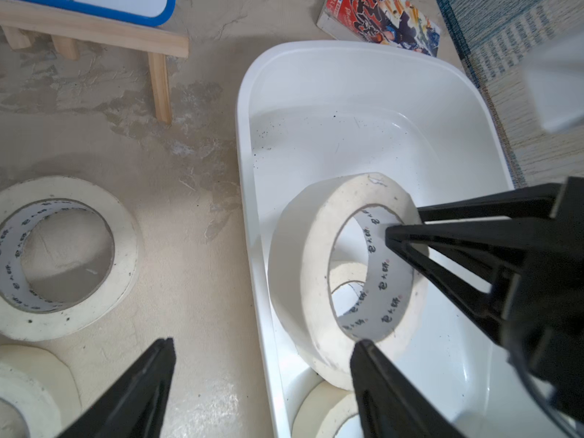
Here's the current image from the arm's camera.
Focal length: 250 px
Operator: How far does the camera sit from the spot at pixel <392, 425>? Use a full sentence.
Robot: The depth of the spot at pixel <392, 425> is 7.8 centimetres.
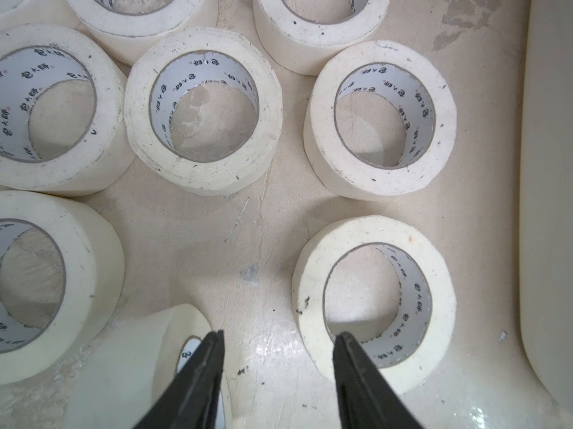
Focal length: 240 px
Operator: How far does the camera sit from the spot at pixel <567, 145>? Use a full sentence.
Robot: The depth of the spot at pixel <567, 145> is 17.6 centimetres.
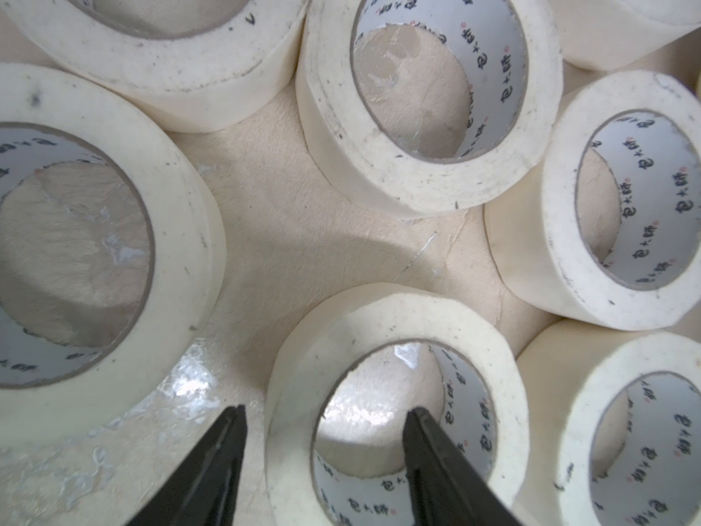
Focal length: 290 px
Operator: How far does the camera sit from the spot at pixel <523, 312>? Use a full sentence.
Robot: The depth of the spot at pixel <523, 312> is 17.7 centimetres.
